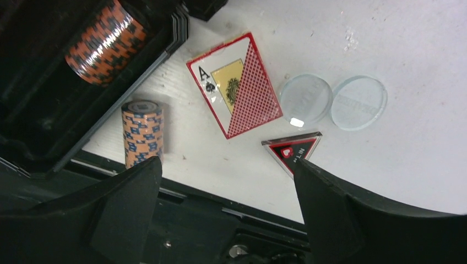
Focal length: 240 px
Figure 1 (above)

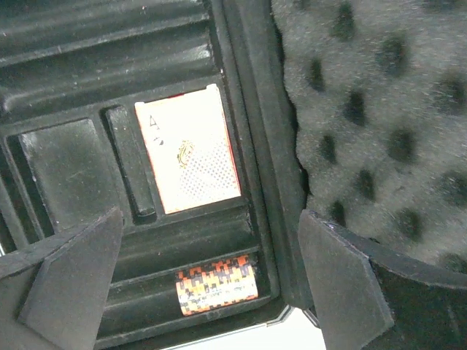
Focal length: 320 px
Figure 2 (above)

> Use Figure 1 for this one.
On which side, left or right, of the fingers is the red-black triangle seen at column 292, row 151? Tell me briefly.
The answer is right.
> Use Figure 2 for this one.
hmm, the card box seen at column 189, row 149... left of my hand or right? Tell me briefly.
Confirmed: left.
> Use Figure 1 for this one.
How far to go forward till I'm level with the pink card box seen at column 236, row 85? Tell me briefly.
100 millimeters more.
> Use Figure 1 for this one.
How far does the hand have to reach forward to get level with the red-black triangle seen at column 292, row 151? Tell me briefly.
Something like 83 millimeters.
